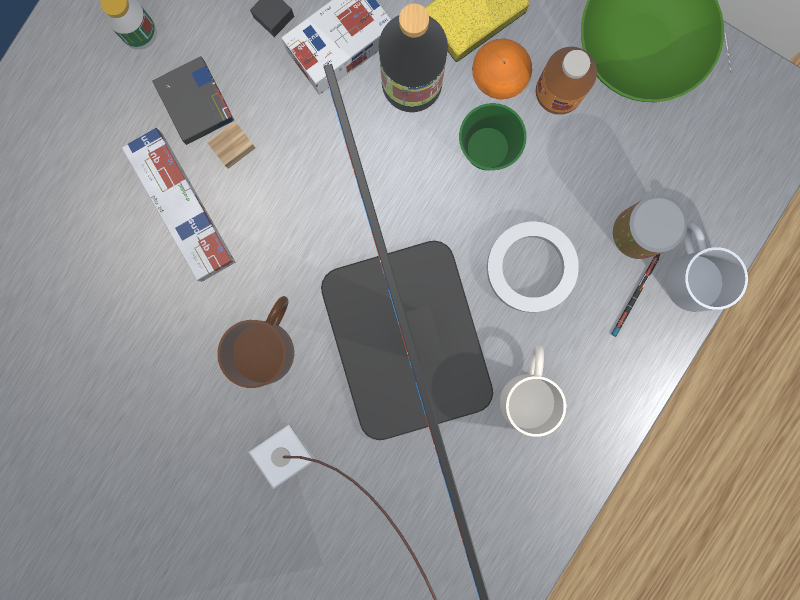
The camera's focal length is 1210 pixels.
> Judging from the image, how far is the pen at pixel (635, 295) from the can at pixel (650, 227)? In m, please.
0.14 meters
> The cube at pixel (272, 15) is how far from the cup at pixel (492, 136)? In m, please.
0.31 meters
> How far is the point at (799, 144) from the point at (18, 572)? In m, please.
1.10 meters
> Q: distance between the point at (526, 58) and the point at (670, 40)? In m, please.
0.20 meters
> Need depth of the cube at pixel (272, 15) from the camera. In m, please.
1.48 meters
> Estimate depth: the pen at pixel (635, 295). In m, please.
1.50 meters
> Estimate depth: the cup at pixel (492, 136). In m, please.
1.51 meters
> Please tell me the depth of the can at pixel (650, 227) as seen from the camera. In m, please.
1.39 meters
